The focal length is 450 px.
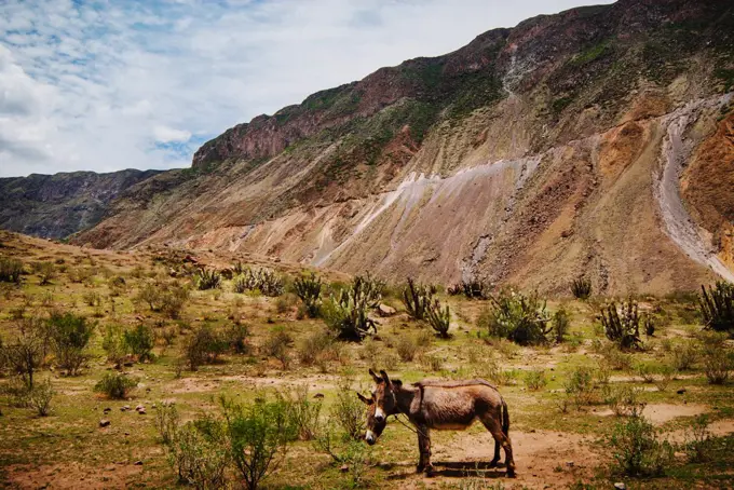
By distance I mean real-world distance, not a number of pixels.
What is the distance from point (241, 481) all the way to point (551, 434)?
16.4ft

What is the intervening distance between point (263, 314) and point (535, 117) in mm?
51733

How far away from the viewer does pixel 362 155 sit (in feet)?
244

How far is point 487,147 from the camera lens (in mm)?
59344

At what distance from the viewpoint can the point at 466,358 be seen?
47.2 ft

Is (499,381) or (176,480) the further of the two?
(499,381)

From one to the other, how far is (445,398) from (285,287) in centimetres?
2099

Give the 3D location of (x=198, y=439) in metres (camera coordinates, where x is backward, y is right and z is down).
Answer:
(-6.57, -2.49, 2.87)

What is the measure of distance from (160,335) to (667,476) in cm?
1432

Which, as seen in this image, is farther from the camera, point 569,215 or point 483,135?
point 483,135

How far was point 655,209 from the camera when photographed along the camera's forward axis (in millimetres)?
36312

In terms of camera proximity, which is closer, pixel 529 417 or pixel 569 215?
pixel 529 417

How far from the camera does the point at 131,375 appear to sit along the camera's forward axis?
36.7 feet

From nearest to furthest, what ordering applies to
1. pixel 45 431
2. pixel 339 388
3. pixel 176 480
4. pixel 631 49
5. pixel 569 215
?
pixel 176 480, pixel 45 431, pixel 339 388, pixel 569 215, pixel 631 49

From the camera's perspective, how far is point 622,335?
1520cm

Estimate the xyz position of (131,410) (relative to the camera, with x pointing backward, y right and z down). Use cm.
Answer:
(-876, -462, 325)

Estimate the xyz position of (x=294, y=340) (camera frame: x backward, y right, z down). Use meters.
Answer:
(-16.42, -2.68, 3.51)

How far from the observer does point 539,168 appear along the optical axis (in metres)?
49.2

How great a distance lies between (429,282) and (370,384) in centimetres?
3320

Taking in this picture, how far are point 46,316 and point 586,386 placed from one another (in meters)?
16.6

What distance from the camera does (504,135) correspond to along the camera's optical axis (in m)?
59.6

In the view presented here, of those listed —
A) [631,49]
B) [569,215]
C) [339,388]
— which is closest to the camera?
[339,388]

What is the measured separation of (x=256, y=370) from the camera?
40.9 ft
